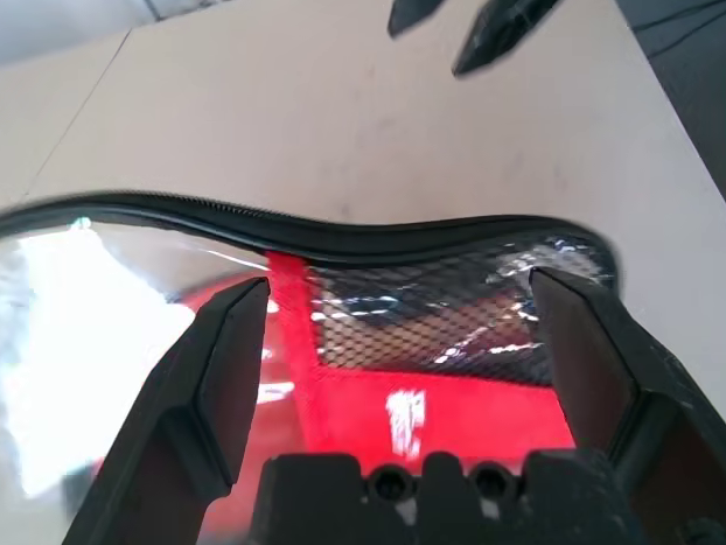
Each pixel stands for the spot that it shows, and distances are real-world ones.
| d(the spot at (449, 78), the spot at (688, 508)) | 40.3 cm |
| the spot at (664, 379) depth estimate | 7.3 cm |
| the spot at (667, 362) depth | 7.7 cm |
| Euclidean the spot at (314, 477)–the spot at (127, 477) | 2.7 cm |
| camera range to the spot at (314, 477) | 6.2 cm |
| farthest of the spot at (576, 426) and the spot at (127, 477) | The spot at (576, 426) |
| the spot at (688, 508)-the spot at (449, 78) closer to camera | The spot at (688, 508) |
